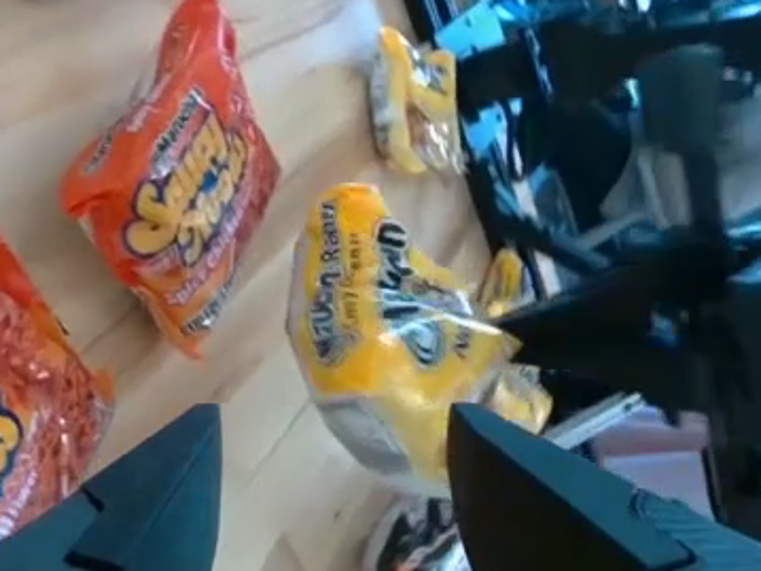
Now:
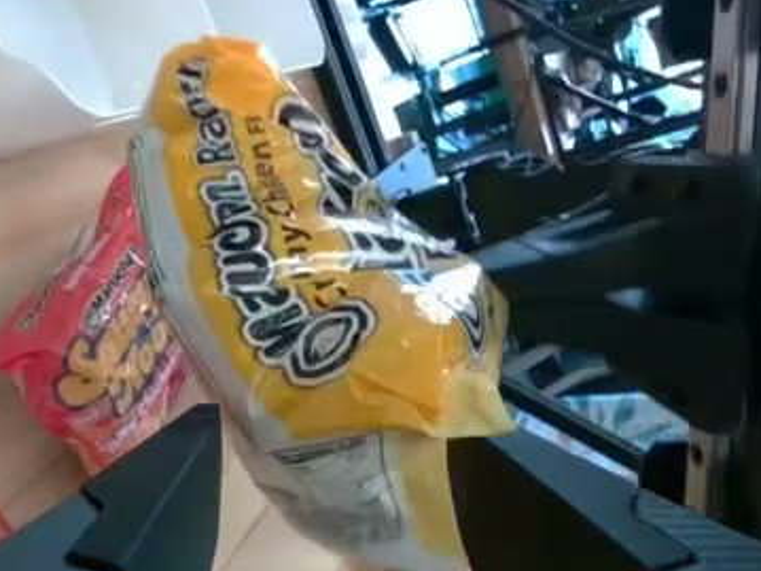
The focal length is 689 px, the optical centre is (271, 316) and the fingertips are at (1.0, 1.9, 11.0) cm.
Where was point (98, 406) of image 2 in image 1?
[167, 255]
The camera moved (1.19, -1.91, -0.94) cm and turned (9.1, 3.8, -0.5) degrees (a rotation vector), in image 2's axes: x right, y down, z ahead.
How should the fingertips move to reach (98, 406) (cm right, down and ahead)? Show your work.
In image 1: (167, 255)
Lens distortion: small
Corrected for the turn = (167, 255) rotated by (-9.1, -3.8, 0.5) degrees = (120, 364)
Disparity in y = 364 - 406 = -42 px
Pixels from centre = 364 - 316 = 48 px
Depth = (focal length * move down - pixels from centre * move ahead) / disparity = (689 * (-1.91) - 48 * (-0.94)) / (-42) = (-1315.99 - (-45.12)) / (-42) = -1270.87 / (-42) = 30.3 cm
Right of the camera = (x - centre x) * depth / focal length = (98 - 271) * 30.3 / 689 = -7.6 cm
Down from the camera = (y - centre y) * depth / focal length = (406 - 316) * 30.3 / 689 = 4.0 cm
From the fingertips = (right, down, depth) - fingertips = (-7.6, 4.0, 30.3) - (1.0, 1.9, 11.0) = (-8.6, 2.1, 19.3) cm
Is that point where the fingertips would close? no
